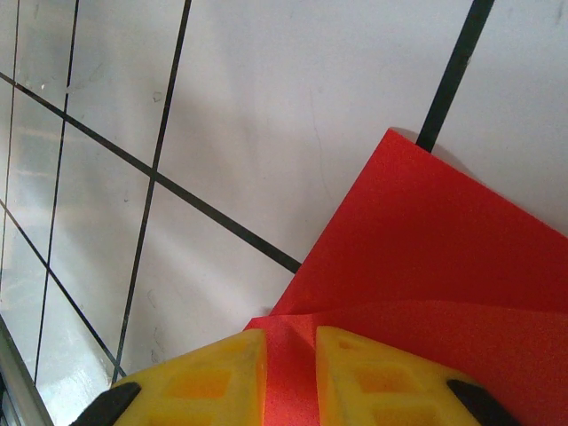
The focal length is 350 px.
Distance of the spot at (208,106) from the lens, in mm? The spot at (208,106) sits about 121 millimeters away.
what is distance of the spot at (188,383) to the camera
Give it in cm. Close to 7 centimeters.
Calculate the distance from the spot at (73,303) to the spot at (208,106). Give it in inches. Straight line: 6 inches.
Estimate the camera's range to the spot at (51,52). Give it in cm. 21 centimeters, roughly.
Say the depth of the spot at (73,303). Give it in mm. About 205 millimeters.
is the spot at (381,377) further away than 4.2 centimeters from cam Yep.
